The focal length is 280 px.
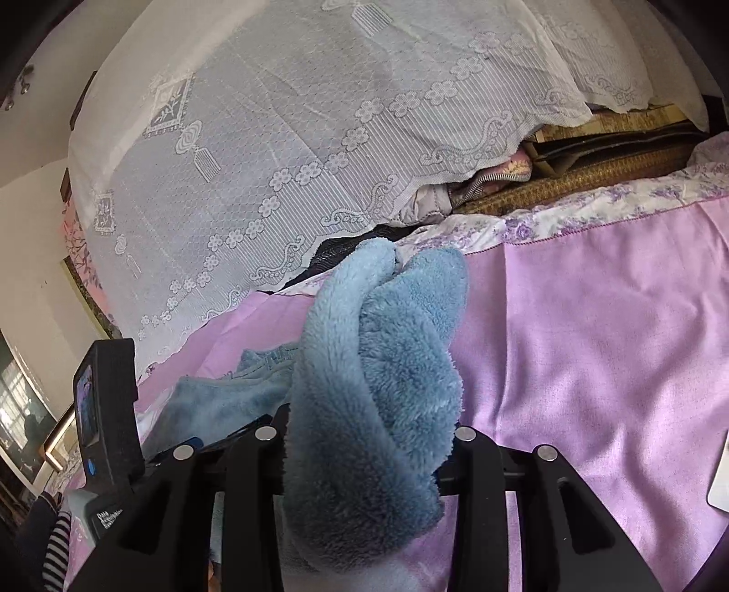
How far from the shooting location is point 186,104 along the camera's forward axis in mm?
406

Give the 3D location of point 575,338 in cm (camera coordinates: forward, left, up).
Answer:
(15.7, -14.7, -2.0)

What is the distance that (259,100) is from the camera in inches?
15.83

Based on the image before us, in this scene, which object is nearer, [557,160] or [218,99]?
[557,160]

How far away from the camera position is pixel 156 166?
485 mm

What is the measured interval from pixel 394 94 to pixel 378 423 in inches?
18.32

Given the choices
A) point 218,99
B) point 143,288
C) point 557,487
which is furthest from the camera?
point 143,288

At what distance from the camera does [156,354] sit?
0.70m

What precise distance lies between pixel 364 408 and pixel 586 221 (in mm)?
299

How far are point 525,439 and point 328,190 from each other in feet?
1.61

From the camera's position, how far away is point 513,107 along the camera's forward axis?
29.9cm

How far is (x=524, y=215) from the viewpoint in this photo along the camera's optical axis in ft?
0.91

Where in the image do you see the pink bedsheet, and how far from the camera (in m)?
(592, 356), 0.140 m

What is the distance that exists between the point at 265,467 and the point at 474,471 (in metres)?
0.06

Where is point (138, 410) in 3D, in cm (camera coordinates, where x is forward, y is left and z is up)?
(45.0, 52.0, -23.0)

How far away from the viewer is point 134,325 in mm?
715

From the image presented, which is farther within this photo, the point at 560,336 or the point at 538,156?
the point at 538,156

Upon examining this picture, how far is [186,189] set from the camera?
514 mm
